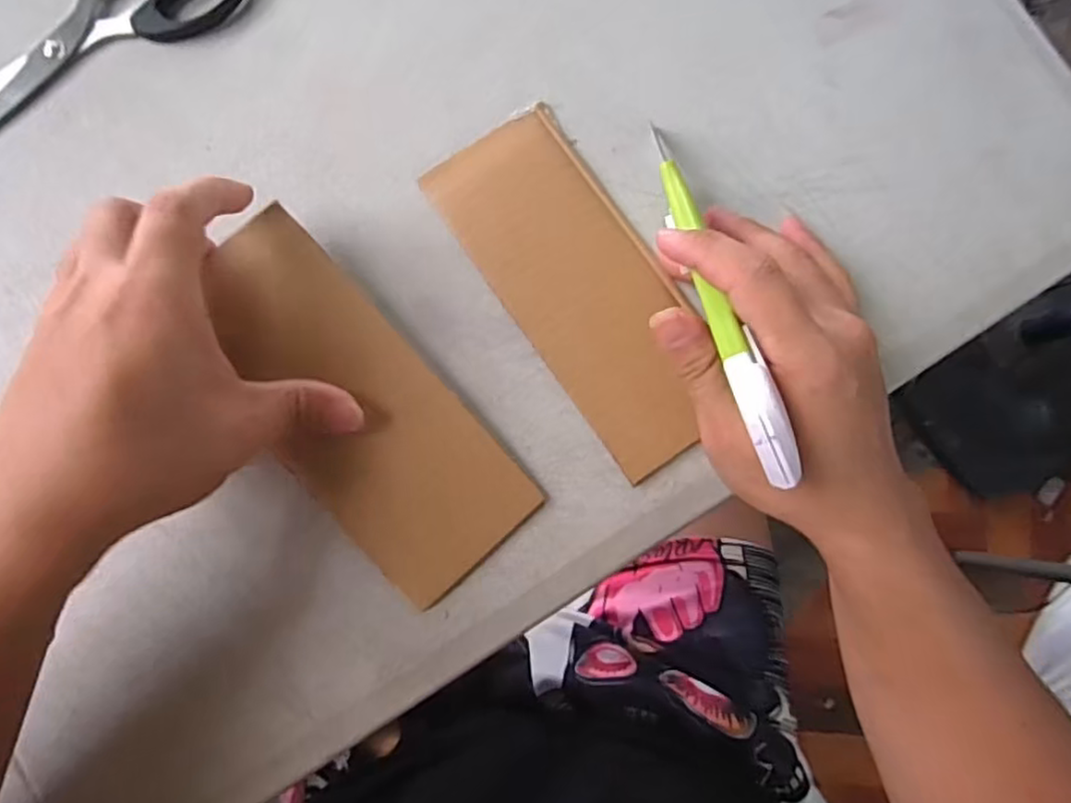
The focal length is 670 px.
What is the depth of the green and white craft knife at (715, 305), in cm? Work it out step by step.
Edges: (650, 127), (793, 489)
Actual size parallel to the image plane: about 16.0 cm
Size in pixels = sqrt((793 - 650)^2 + (489 - 127)^2) = 389 px
Distance = focal length * actual size / size in pixels = 670 * 16.0 / 389 = 27.6 cm
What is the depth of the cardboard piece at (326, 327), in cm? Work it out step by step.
Edges: (215, 248), (487, 556)
Actual size parallel to the image plane: about 18.0 cm
Size in pixels = sqrt((487 - 215)^2 + (556 - 248)^2) = 411 px
Distance = focal length * actual size / size in pixels = 670 * 18.0 / 411 = 29.3 cm
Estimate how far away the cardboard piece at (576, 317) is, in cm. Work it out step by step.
Edges: (478, 140), (695, 444)
Actual size parallel to the image plane: about 17.7 cm
Size in pixels = sqrt((695 - 478)^2 + (444 - 140)^2) = 374 px
Distance = focal length * actual size / size in pixels = 670 * 17.7 / 374 = 31.7 cm
